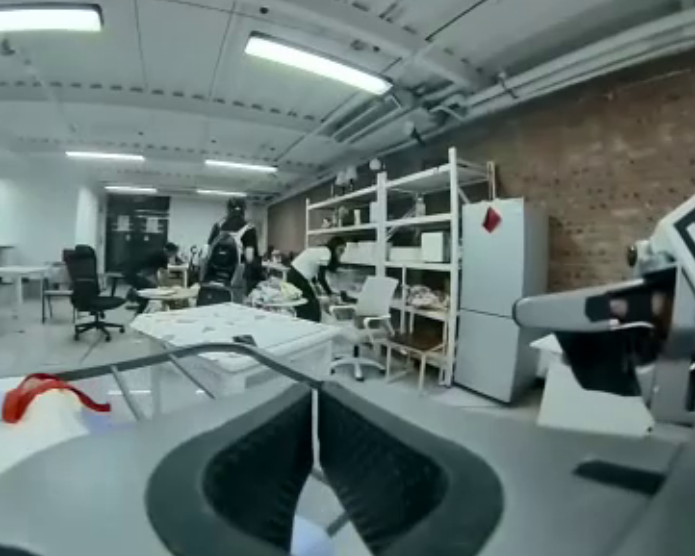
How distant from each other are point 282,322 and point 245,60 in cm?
248.2

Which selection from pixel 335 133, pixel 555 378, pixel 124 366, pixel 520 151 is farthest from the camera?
pixel 335 133

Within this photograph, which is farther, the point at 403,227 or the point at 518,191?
the point at 403,227

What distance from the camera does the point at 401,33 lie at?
1.83 metres

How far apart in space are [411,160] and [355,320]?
2.24 meters

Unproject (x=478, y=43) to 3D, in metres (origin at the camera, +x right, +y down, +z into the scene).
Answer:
(1.209, -1.982, 1.956)

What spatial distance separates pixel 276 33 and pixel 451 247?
2404 mm

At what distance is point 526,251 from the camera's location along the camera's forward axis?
197.1 centimetres

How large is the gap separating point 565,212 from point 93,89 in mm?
4943

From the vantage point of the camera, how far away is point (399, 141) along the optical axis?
3.63m

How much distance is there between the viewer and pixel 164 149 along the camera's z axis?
4.05 meters

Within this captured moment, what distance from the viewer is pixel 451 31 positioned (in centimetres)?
184.0

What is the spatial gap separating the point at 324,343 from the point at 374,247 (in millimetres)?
2201

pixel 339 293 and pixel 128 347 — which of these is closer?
pixel 128 347

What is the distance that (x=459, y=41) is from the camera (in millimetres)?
1958

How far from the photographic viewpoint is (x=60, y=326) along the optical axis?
2.85 metres

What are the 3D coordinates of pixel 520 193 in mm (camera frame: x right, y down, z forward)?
(1633, -744, 2466)

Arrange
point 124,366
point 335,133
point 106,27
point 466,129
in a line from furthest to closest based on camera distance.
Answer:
point 335,133 > point 466,129 > point 106,27 > point 124,366

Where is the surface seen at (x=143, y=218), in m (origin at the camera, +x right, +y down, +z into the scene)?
(-3.502, -0.956, 4.190)

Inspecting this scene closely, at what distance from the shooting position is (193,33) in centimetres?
168.0

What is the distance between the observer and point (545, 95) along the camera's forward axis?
207.9 cm

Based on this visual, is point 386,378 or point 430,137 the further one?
point 430,137

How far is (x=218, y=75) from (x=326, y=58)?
141.4 cm
